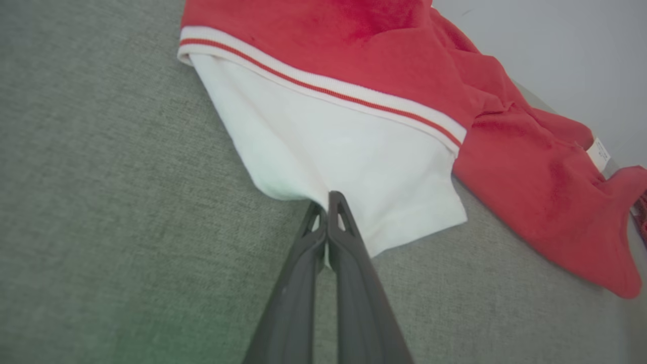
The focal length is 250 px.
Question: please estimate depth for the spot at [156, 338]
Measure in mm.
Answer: 82 millimetres

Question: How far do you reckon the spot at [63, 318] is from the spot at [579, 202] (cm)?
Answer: 30.5 centimetres

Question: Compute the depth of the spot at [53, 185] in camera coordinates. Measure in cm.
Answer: 8.2 centimetres

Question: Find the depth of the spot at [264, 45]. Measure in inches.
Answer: 5.2 inches

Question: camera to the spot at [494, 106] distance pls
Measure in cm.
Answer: 18.6 centimetres

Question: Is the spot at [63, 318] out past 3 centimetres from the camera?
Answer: Yes

